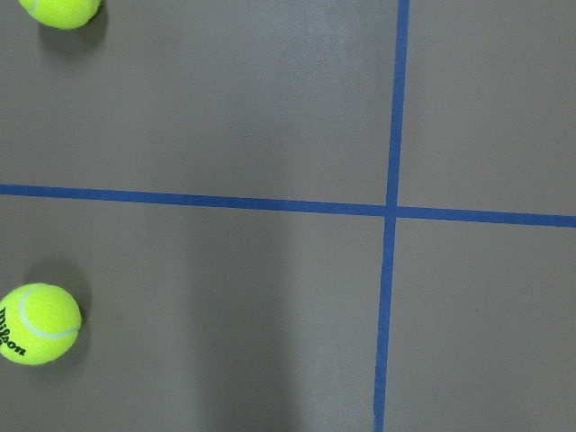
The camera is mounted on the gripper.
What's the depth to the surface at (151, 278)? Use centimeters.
Around 39 cm

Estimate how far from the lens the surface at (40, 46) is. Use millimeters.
Around 400 mm

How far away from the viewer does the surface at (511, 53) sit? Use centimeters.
Around 37 cm

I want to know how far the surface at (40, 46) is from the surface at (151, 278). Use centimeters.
Around 25 cm

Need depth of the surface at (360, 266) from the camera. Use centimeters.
Around 38 cm

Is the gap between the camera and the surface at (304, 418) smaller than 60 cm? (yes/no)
Yes

